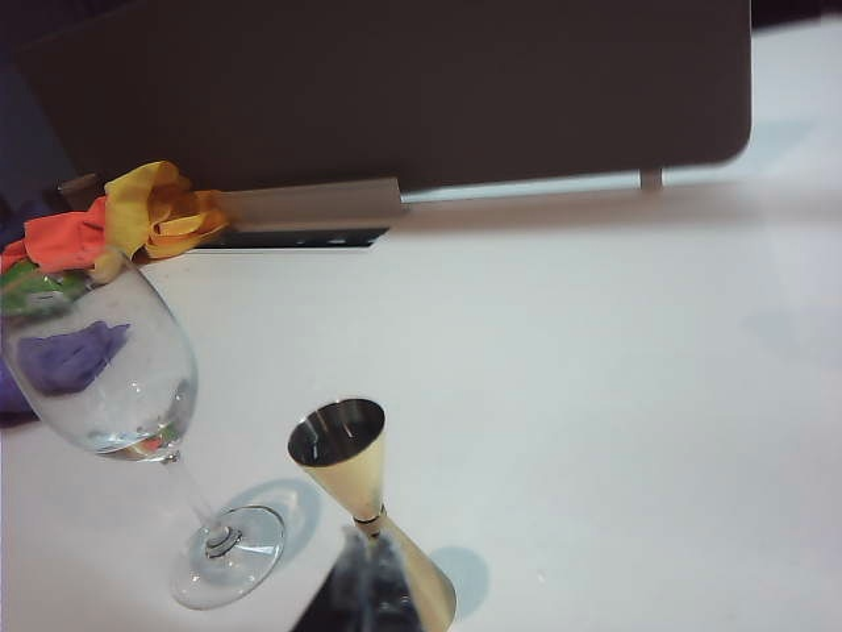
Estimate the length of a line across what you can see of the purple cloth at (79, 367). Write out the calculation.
Actual size: about 2.6 cm
Opposite edges: (71, 334), (84, 388)
Apparent size = sqrt((84 - 71)^2 + (388 - 334)^2) = 56 px
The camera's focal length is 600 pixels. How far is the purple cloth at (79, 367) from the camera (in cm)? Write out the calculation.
Distance = focal length * actual size / apparent size = 600 * 2.6 / 56 = 27.9 cm
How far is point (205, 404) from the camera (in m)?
0.541
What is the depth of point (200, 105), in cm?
91.6
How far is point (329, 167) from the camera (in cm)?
87.7
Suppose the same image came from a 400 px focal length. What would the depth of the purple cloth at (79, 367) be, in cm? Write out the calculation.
Distance = focal length * actual size / apparent size = 400 * 2.6 / 56 = 18.6 cm
